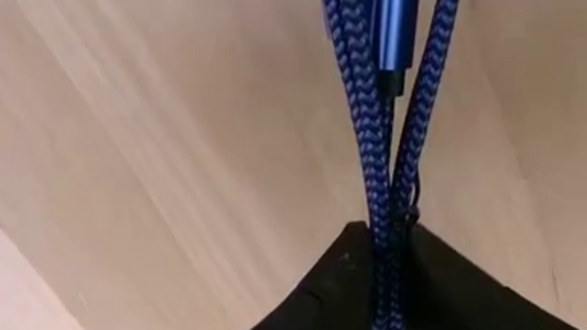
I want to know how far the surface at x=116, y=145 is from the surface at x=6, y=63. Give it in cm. Approximately 3.2 cm.
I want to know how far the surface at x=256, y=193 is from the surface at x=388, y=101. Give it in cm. Approximately 5.1 cm.
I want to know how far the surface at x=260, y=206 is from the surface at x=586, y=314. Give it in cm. Approximately 9.4 cm.
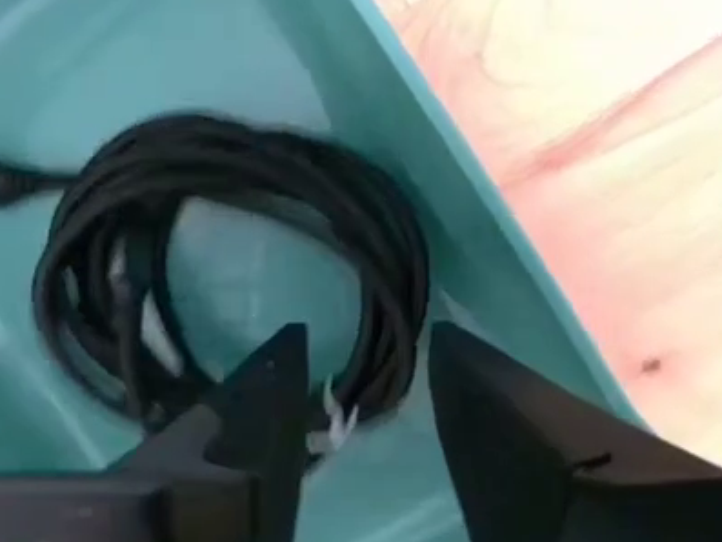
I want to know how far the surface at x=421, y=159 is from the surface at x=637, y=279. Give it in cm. Approximately 6.2 cm.
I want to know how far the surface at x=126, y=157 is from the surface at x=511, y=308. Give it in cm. Approximately 9.0 cm.
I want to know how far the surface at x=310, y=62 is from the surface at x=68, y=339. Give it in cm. Approximately 8.6 cm.
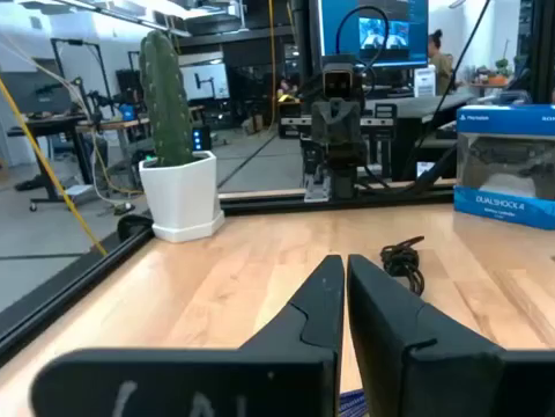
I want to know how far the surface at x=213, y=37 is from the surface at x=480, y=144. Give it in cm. Approximately 556.3 cm.
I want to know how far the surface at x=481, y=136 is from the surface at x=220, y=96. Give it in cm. Approximately 548.3 cm.
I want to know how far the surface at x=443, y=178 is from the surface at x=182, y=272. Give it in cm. Approximately 56.7 cm.
